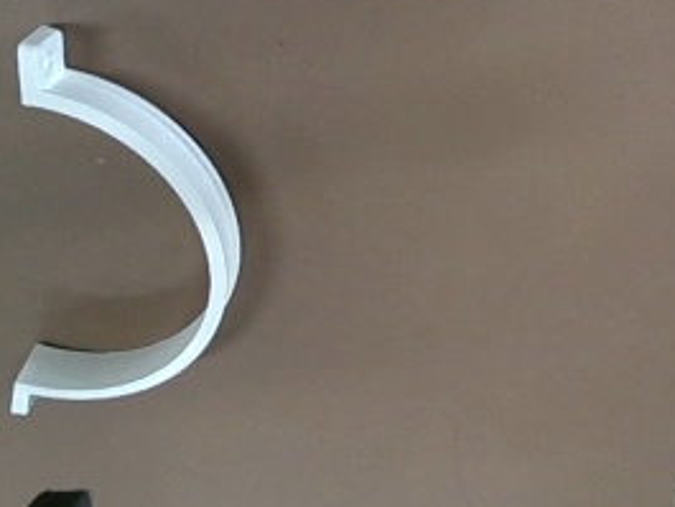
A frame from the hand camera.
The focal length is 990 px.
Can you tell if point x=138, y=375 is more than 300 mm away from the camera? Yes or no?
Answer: yes
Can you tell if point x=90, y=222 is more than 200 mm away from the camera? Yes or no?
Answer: yes
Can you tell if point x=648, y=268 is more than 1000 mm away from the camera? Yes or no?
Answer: no
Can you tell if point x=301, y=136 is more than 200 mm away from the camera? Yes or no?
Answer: yes
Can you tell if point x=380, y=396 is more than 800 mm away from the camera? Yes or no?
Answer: no
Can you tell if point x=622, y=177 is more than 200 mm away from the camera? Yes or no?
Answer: yes
